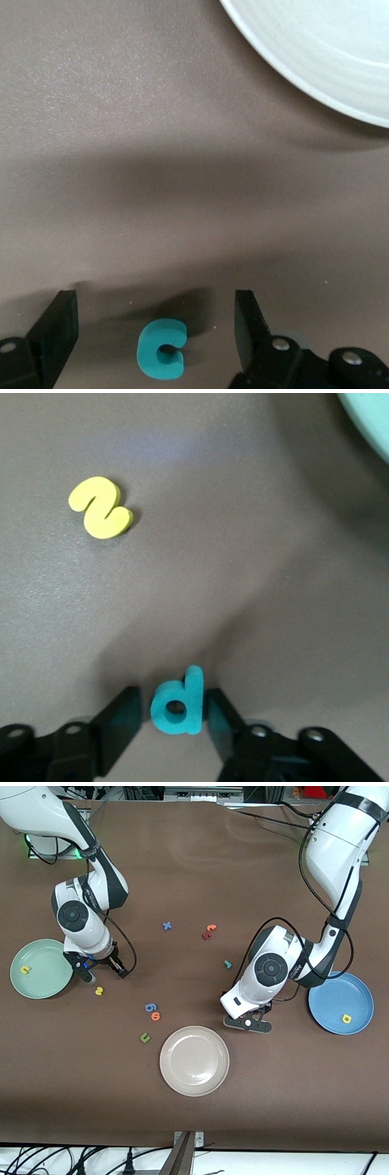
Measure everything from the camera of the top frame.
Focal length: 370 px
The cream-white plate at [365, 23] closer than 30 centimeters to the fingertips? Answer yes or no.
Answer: Yes.
